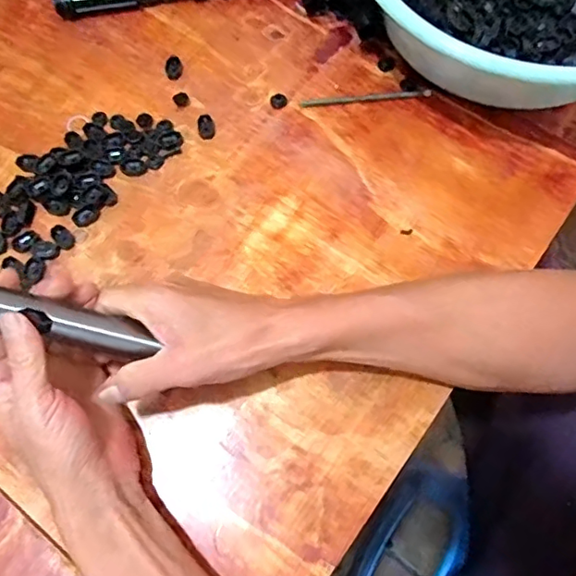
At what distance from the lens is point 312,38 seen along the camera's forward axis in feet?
1.713

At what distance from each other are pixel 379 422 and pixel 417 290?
10.3 centimetres

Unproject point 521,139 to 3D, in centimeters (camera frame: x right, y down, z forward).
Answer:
(20.1, -12.9, 48.7)

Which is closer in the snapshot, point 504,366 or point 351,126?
point 504,366

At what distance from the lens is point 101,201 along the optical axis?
45.2 centimetres

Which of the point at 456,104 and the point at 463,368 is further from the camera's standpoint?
the point at 456,104

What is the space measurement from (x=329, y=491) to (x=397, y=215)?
8.78 inches

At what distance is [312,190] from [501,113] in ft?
0.601

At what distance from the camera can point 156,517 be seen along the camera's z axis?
350 millimetres

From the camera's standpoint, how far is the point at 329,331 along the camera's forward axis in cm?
35.6

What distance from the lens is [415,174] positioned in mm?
472

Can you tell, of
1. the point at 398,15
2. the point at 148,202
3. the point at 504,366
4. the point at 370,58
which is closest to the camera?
the point at 504,366

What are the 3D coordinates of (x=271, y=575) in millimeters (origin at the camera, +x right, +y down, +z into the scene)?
(-11, 192, 366)

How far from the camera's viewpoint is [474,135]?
0.488 metres

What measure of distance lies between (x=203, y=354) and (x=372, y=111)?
0.280 m

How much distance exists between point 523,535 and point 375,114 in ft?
1.305

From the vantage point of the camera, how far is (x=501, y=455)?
20.86 inches

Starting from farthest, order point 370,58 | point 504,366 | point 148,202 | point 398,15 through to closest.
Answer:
1. point 370,58
2. point 148,202
3. point 398,15
4. point 504,366

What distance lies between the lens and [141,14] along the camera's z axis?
20.80 inches

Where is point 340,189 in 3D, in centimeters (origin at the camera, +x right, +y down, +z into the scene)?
(4.4, -8.3, 46.5)

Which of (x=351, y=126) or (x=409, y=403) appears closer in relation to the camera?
(x=409, y=403)

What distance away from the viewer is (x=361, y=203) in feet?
1.514

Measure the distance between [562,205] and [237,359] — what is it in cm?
30.5
